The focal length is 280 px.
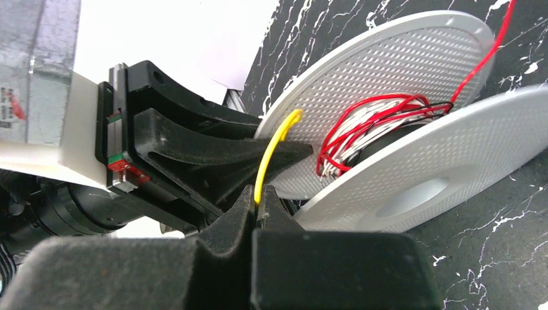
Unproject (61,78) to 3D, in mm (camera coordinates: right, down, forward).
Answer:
(-66, -25, 86)

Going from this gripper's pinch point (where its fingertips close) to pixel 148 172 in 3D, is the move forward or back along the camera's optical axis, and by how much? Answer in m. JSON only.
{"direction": "back", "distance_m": 0.020}

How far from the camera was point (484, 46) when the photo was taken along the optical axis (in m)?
0.184

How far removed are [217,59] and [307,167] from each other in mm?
485

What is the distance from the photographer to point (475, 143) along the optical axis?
14.4cm

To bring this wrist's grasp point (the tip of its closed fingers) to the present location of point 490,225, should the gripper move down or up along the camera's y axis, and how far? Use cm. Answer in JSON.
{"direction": "down", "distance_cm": 4.1}

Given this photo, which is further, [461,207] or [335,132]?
[461,207]

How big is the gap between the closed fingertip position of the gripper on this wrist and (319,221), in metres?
0.046

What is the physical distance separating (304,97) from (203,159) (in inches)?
2.72

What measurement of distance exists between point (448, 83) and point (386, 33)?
0.265ft

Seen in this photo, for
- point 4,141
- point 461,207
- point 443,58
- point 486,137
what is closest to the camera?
point 4,141

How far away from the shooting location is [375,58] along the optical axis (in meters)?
0.158

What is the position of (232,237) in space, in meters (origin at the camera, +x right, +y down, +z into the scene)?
(-0.011, 0.022, 0.076)

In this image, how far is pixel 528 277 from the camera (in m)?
0.218

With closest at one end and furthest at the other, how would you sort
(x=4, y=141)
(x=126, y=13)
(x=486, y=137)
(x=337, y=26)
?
(x=4, y=141)
(x=486, y=137)
(x=337, y=26)
(x=126, y=13)

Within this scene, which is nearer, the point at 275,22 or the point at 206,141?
the point at 206,141

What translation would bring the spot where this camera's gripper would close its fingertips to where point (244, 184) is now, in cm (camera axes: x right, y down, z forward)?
(-1.2, 0.0, 3.6)

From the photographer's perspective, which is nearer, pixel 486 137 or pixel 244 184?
pixel 486 137

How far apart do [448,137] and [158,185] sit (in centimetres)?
14.2

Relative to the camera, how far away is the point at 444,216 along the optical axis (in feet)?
0.888

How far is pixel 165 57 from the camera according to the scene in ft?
1.908

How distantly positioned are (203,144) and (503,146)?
0.552ft

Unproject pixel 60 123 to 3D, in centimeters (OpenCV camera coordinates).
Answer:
(-7.4, -1.2, 9.6)

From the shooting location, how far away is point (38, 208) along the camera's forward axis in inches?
5.98

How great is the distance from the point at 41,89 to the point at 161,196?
78mm

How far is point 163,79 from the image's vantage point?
0.150 meters

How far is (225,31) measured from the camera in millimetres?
591
